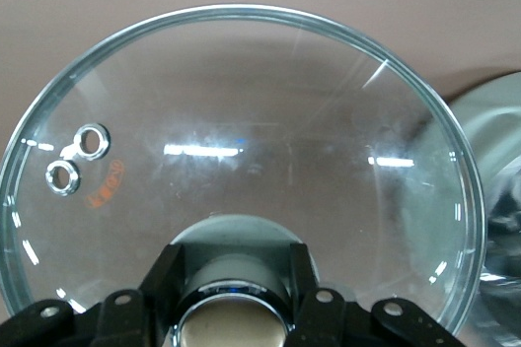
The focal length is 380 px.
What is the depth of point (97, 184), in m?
0.197
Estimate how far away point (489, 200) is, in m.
0.269
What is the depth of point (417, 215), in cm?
22.0
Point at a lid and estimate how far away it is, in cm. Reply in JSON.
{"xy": [108, 140], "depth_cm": 19.5}
